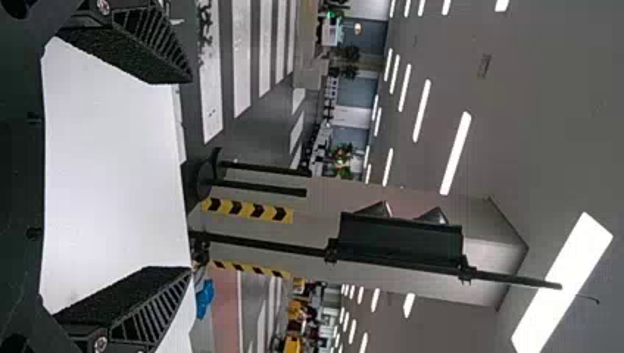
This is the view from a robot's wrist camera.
> Estimate depth: point <133, 130>.
a: 3.6 ft
b: 1.8 ft
c: 7.3 ft
d: 14.6 ft
b
> How much distance separates the camera from point <462, 128>?
a: 25.5 ft
b: 13.6 ft
b
> Of point <90, 241> and point <554, 113>, which is a longer way from the camera?
a: point <554, 113>
b: point <90, 241>
a
> How far from the camera would you say point <470, 314> is?
a: 21.5 ft
b: 5.6 ft
c: 10.9 ft
d: 2.8 ft
c
> Can you tell me which is farther away, point <468, 215> or point <97, 119>?
a: point <97, 119>
b: point <468, 215>
b
> Checking: how far is point <468, 215> from point <470, 314>?
a: 4.0 ft
b: 8.3 ft
a
> What's the spatial distance between point <554, 113> and point <133, 130>?
a: 9.5 ft
b: 16.8 ft
c: 29.8 ft
a
